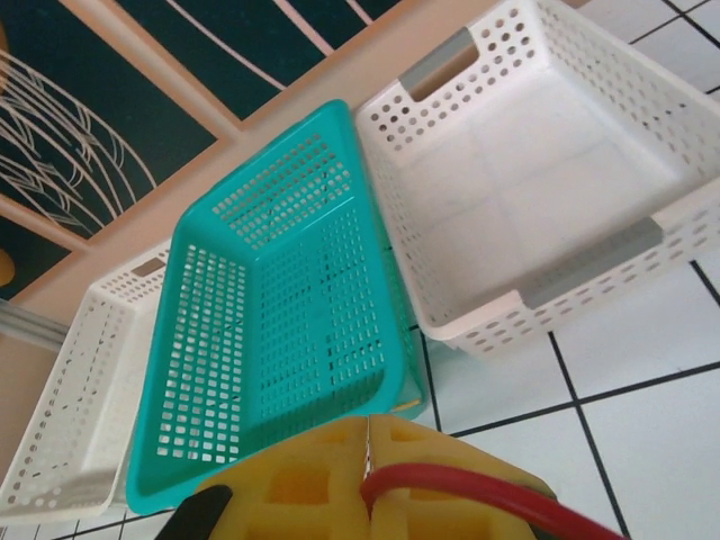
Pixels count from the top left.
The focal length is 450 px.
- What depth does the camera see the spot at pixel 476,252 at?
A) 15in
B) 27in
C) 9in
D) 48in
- A)
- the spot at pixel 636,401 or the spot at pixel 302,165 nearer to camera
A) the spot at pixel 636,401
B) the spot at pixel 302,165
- A)
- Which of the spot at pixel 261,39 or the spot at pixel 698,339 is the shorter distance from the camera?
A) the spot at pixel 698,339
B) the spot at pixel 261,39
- A)
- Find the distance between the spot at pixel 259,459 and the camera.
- 3in.
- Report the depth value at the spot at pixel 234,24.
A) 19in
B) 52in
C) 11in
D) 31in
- A)
